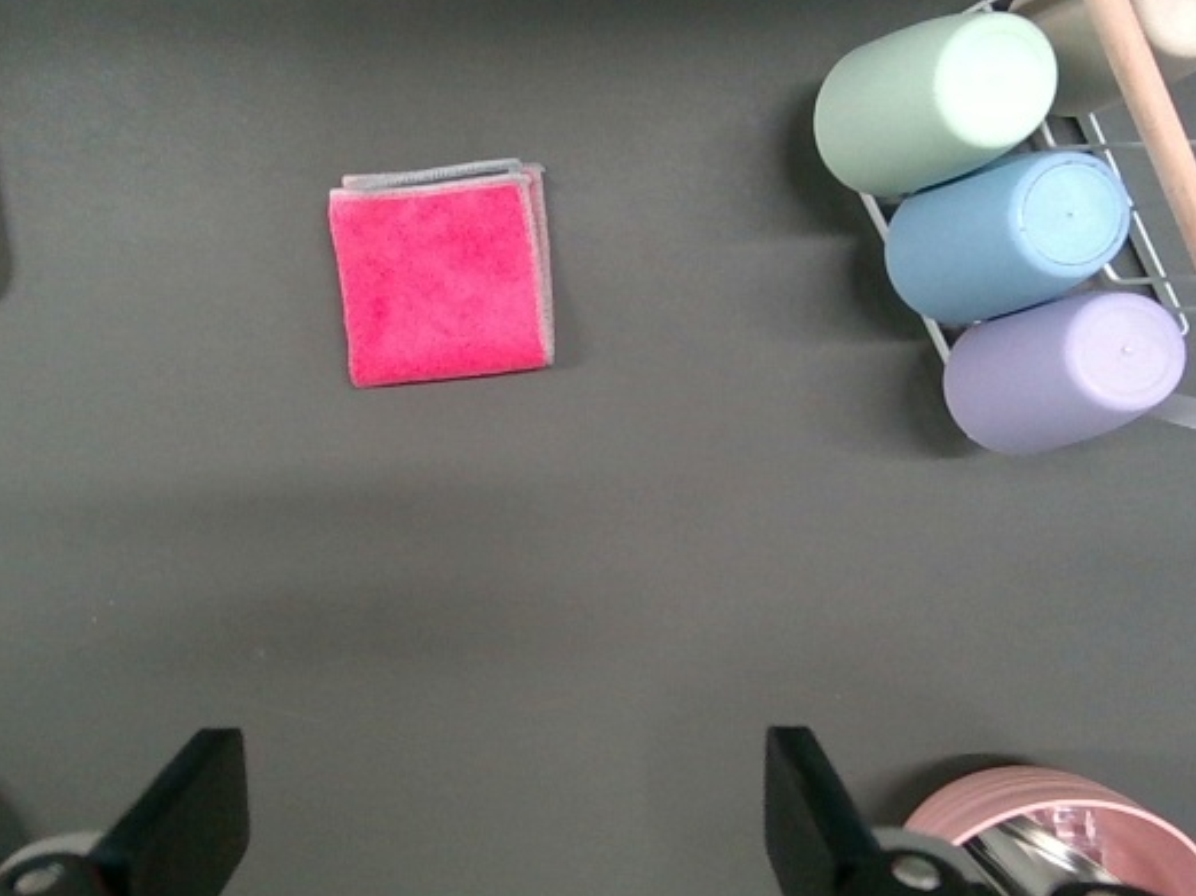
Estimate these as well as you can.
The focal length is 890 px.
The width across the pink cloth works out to 12.2 cm.
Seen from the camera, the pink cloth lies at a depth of 51.5 cm.
